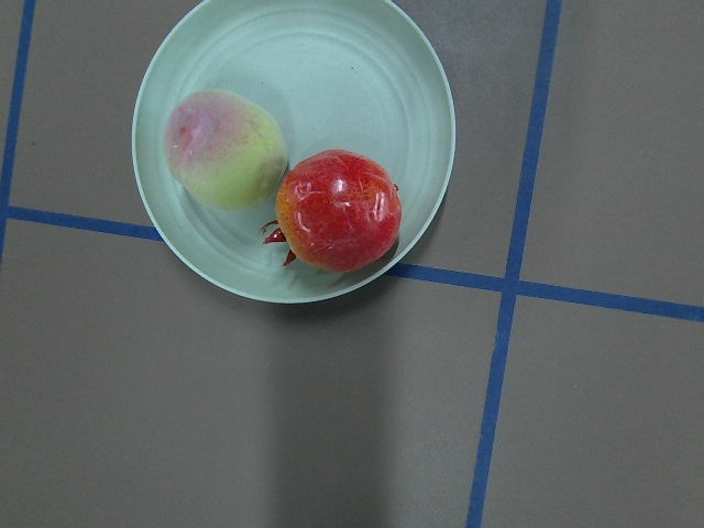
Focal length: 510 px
[request] How distant is the surface at (167, 283) from the surface at (174, 502), in cm?
[reply] 17.2
[request] Checking: how far is the surface at (174, 502) from my camera right now, in cm?
[reply] 39.7
[request] Checking: how far is the surface at (490, 106) from my camera right now, in cm?
[reply] 35.9
[request] Find the distance between the surface at (595, 414) and the camera. Give it in cm.
[reply] 35.4
[request] What is the distance between the camera and the surface at (167, 283), in cm?
[reply] 39.4
[request] How much extra depth does the surface at (458, 358) have over the surface at (378, 189), in cm?
[reply] 6.0
[request] Find the depth of the surface at (240, 22). Give it in cm.
[reply] 36.7
[request] How far is it from the surface at (240, 22) over to the surface at (378, 189), in cm?
[reply] 17.4
